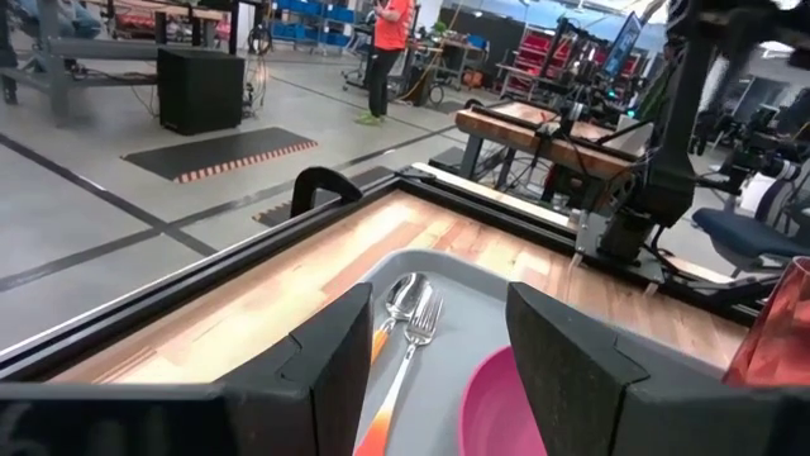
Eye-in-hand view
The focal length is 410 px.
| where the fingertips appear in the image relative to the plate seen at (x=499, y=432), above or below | above |
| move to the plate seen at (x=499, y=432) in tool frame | 2.2 in right; 7.2 in down; 5.2 in forward |
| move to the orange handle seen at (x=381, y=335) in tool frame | 1.3 in left; 6.0 in down; 8.3 in forward |
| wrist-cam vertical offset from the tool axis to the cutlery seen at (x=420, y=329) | 6.3 in down |
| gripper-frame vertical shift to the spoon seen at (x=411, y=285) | 5.5 in down |
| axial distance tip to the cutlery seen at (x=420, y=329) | 9.1 in |
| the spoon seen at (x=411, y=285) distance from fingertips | 12.4 in |
